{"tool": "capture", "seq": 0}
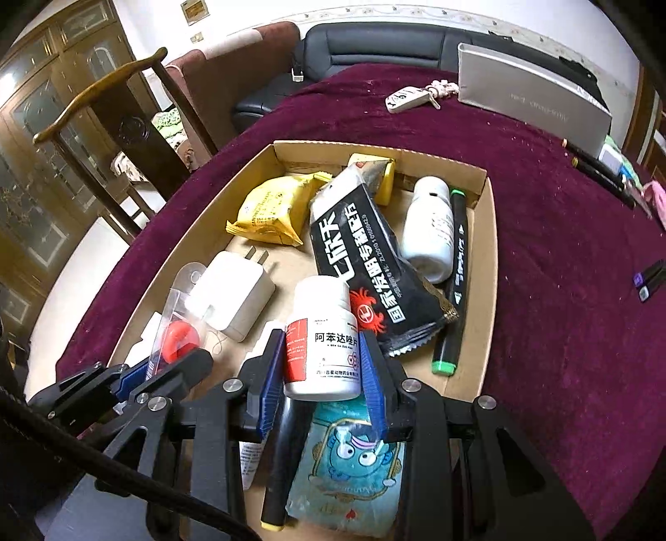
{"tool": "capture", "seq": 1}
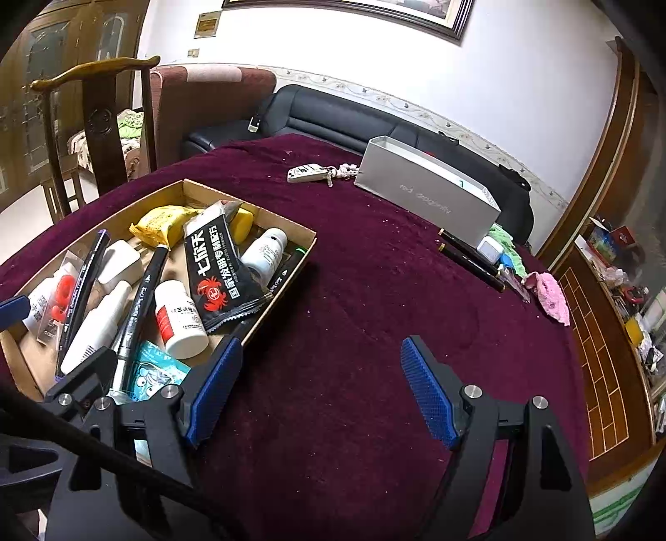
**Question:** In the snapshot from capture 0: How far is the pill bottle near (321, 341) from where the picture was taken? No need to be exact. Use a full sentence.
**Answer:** The camera is separated from the pill bottle near (321, 341) by 102 millimetres.

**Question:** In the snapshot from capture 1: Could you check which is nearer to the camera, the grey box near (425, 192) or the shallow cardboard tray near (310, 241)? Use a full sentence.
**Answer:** Of the grey box near (425, 192) and the shallow cardboard tray near (310, 241), the shallower in depth is the shallow cardboard tray.

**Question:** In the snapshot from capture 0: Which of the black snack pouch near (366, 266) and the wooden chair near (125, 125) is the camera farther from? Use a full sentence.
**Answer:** Between the wooden chair near (125, 125) and the black snack pouch near (366, 266), the one that lies farther from the camera is the wooden chair.

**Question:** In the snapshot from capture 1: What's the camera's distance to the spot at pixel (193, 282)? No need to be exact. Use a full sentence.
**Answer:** Seen from the camera, the spot at pixel (193, 282) lies at a depth of 198 millimetres.

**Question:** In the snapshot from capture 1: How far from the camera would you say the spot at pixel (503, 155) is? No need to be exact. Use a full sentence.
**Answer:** From where the picture was taken, the spot at pixel (503, 155) is about 1195 millimetres away.

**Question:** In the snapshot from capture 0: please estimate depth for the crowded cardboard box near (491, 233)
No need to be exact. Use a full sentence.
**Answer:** The crowded cardboard box near (491, 233) is at a depth of 135 millimetres.

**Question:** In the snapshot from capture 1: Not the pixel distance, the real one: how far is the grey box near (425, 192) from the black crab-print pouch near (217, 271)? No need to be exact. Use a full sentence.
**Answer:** The vector from the grey box near (425, 192) to the black crab-print pouch near (217, 271) has a length of 395 millimetres.

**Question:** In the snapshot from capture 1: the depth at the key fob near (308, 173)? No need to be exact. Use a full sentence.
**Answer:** The depth at the key fob near (308, 173) is 442 millimetres.

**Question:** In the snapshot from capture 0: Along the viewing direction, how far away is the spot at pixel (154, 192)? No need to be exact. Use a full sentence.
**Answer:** The distance between the camera and the spot at pixel (154, 192) comes out to 1678 millimetres.

